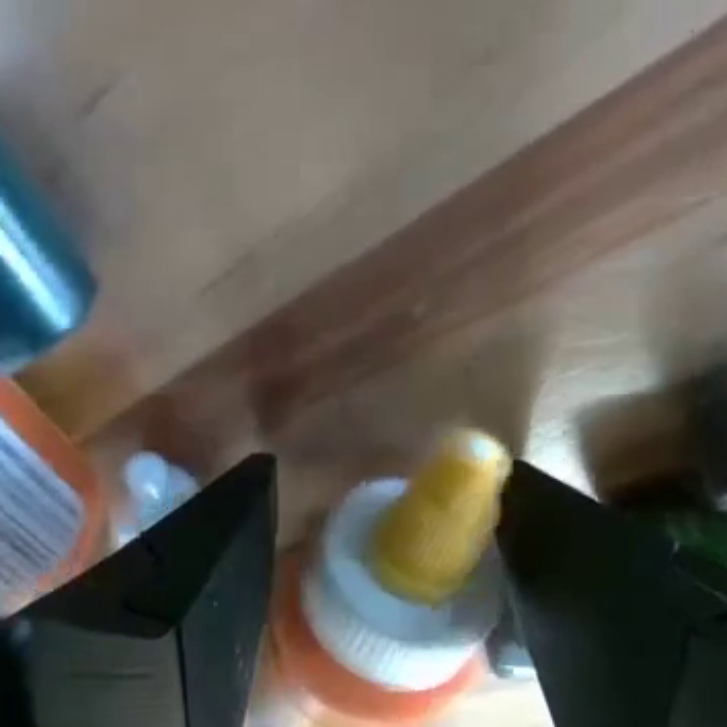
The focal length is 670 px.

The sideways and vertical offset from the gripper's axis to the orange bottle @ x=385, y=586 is 0.1in left and 0.2in down.
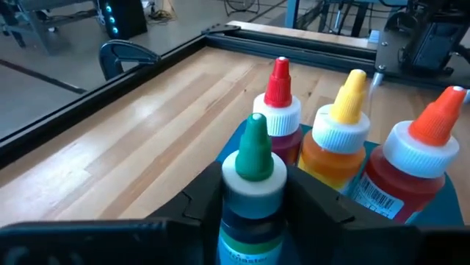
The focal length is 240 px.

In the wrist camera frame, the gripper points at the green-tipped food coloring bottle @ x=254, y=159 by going up.
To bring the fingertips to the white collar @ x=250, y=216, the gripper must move 0.2in left, 0.2in down and 0.9in back.
